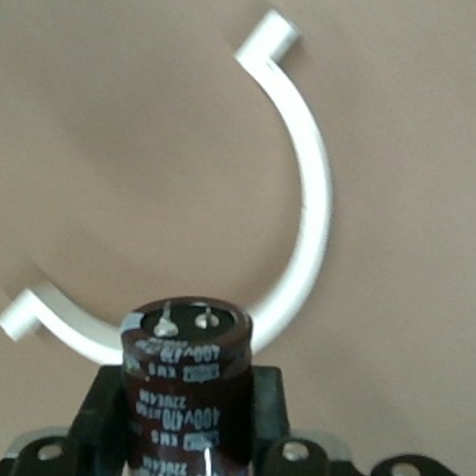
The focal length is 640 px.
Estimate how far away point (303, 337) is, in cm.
30.0
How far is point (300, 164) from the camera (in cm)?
28.8
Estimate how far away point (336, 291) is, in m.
0.293
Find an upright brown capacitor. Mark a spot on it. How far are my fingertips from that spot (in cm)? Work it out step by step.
Where the fingertips would meet: pixel (187, 425), depth: about 16.4 cm
Upright brown capacitor: pixel (185, 375), depth: about 12.9 cm
Ahead = object depth - fingertip depth = 12.9 - 16.4 = -3.5 cm
Right of the fingertips: about 0.2 cm
Down from the fingertips: about -2.3 cm
Distance = sqrt(ahead^2 + right^2 + down^2) = sqrt((-3.5)^2 + 0.2^2 + (-2.3)^2) = 4.2 cm
